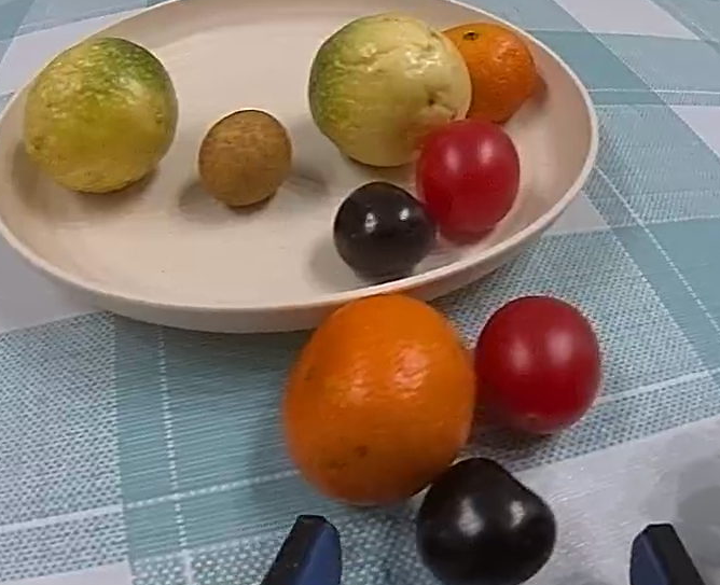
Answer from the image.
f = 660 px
Relative to point [37, 157], point [1, 30] is further back by 0.140 metres.
The z-distance from the camera to point [245, 363] is 0.188 metres.
In this image, the depth of point [217, 496] is roughly 0.159 metres.
